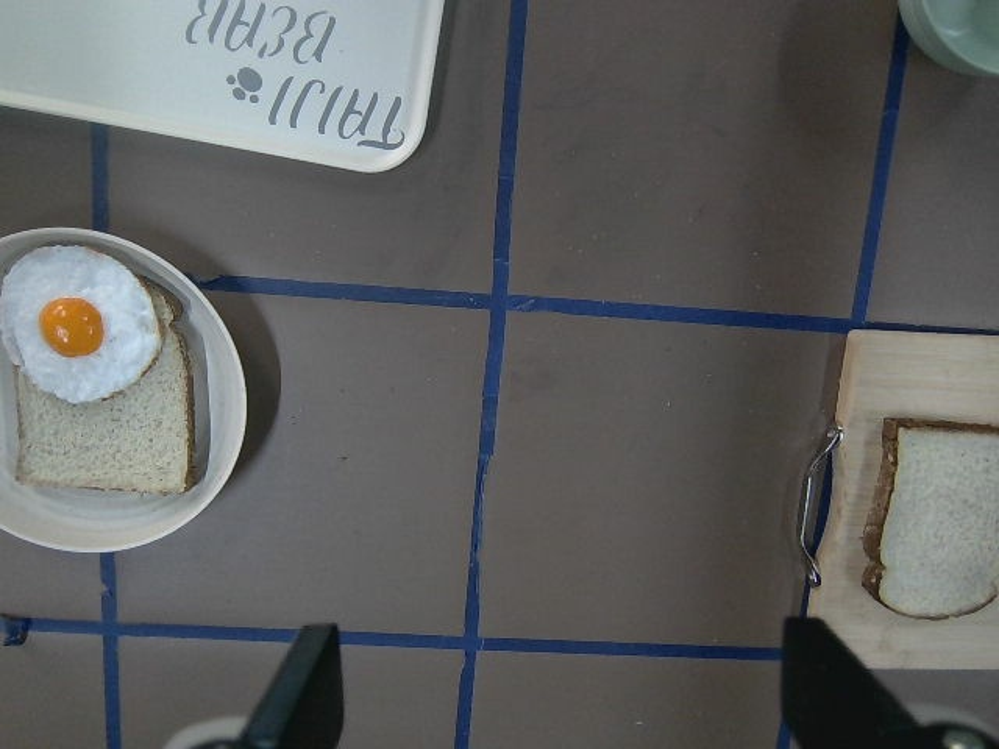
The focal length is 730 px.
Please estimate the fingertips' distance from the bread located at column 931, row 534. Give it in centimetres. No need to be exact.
43cm
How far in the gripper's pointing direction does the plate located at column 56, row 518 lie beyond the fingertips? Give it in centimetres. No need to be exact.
29cm
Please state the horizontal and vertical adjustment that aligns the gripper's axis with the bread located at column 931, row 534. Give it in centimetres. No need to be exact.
27cm to the right and 8cm down
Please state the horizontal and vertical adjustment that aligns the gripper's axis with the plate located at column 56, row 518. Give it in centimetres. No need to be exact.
30cm to the left and 7cm down
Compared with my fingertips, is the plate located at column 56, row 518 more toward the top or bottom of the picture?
top
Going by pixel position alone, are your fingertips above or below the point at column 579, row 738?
above
